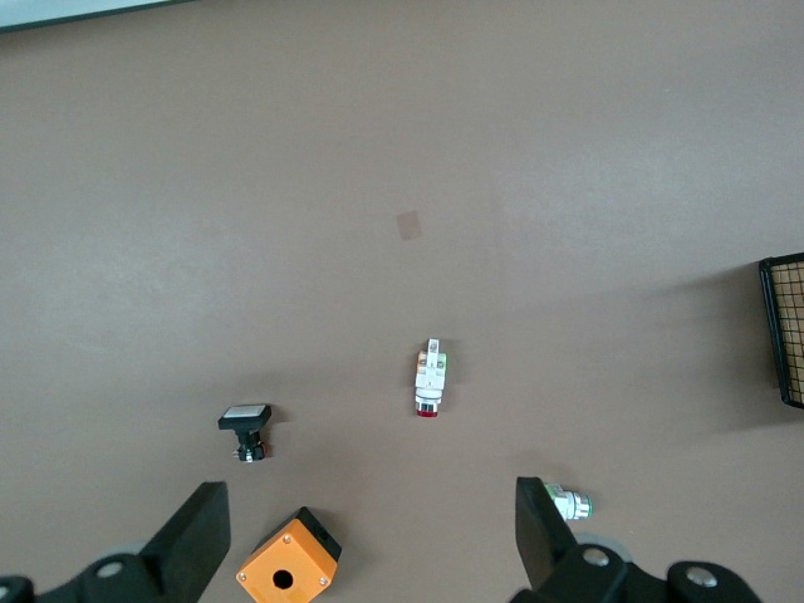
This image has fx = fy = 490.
(1) What's the remaining forward stroke to the orange box located at (292, 565)?
Solution: 311 mm.
(2) Should you shift left or right to be lined up with the orange box located at (292, 565)?
Solution: Left.
